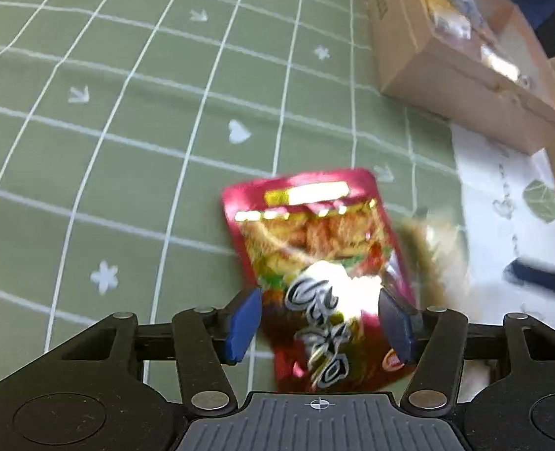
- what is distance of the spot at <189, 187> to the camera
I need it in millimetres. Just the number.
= 190
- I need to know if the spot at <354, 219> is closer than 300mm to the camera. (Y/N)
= Y.
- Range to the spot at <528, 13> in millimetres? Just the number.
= 1517
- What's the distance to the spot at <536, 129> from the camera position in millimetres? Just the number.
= 277
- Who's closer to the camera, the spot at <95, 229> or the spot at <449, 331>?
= spot at <449, 331>
